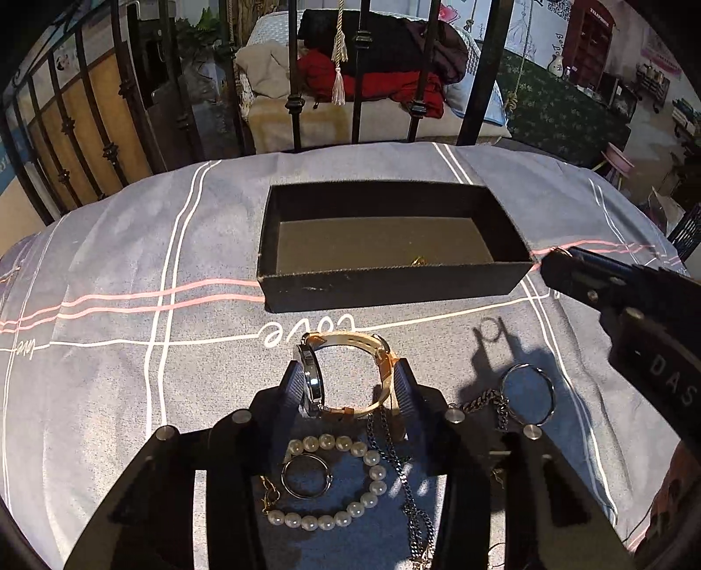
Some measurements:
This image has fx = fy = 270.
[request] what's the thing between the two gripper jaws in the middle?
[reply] a watch
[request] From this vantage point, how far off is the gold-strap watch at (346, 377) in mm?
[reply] 165 mm.
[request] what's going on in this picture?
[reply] a black gripper is closing around an item on a grey patterned cloth, with some jewelry and an open box nearby.
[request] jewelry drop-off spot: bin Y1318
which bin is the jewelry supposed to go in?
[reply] it should go in bin Y1318.
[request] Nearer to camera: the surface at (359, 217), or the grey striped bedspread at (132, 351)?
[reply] The grey striped bedspread at (132, 351).
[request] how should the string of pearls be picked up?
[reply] gently, without tugging on it
